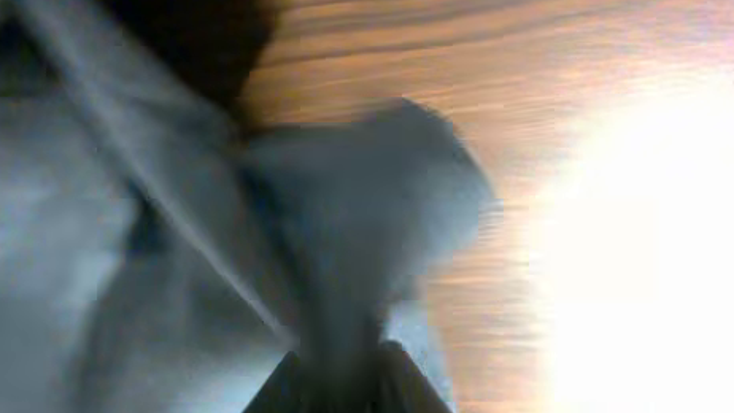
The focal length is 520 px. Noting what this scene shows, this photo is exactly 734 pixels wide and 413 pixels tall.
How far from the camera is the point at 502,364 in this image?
9.89 inches

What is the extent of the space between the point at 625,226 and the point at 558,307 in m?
0.05

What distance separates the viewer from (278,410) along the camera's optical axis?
0.07 metres

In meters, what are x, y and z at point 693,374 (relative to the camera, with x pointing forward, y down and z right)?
(0.244, 0.076, 0.149)

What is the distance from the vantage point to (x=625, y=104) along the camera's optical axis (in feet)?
0.66

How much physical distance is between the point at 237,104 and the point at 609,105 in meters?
0.15

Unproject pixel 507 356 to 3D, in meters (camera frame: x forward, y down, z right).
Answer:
(0.249, 0.070, 0.066)

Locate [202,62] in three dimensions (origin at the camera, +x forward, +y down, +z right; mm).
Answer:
(209, -60, -69)

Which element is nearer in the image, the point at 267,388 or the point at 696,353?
the point at 267,388

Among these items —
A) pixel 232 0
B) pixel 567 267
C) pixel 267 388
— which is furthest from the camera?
pixel 567 267

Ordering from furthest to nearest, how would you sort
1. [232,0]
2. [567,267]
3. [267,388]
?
[567,267] → [232,0] → [267,388]

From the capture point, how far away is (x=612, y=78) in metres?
0.20

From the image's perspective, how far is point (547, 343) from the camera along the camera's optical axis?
0.24m

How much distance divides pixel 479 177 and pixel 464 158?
0.01m

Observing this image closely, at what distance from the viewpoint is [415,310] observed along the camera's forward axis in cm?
24.2

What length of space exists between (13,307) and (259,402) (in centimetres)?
24.3

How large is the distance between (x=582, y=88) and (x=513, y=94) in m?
0.03

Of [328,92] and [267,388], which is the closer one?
[267,388]

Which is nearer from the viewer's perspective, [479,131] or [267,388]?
[267,388]

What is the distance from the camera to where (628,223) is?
22.0 cm

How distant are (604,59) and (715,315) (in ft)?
0.41

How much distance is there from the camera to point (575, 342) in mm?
243

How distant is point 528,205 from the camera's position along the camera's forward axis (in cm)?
22.1
